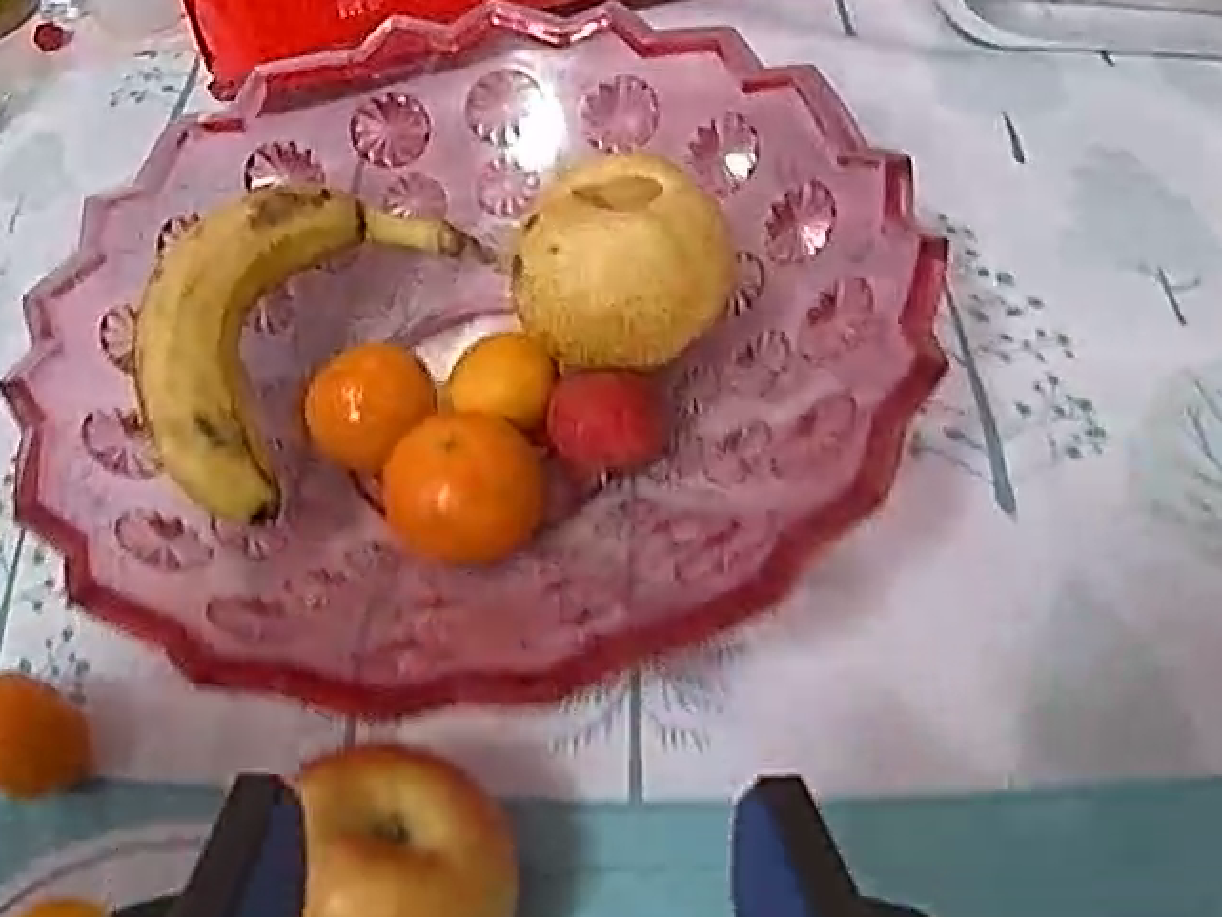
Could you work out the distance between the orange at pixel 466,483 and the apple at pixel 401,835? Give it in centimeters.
10.6

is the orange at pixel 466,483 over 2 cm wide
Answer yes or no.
yes

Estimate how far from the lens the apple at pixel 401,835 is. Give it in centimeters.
25.7

